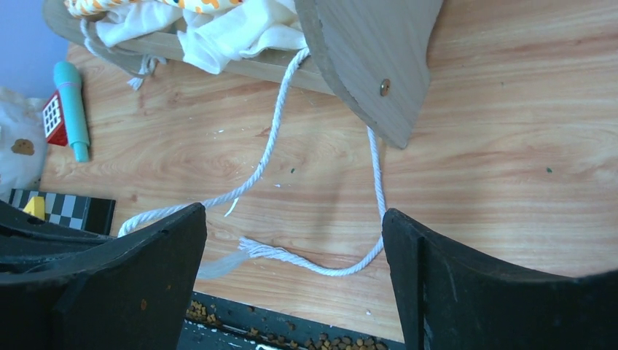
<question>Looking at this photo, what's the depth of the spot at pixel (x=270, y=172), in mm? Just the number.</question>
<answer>372</answer>
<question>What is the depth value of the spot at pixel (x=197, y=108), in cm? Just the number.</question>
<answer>45.7</answer>
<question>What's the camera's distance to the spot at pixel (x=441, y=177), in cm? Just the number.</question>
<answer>27.9</answer>
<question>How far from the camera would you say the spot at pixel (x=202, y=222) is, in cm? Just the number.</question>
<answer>14.3</answer>
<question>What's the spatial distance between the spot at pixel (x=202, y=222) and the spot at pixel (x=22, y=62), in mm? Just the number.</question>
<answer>840</answer>
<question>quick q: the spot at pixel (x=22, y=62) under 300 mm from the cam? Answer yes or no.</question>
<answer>No.</answer>
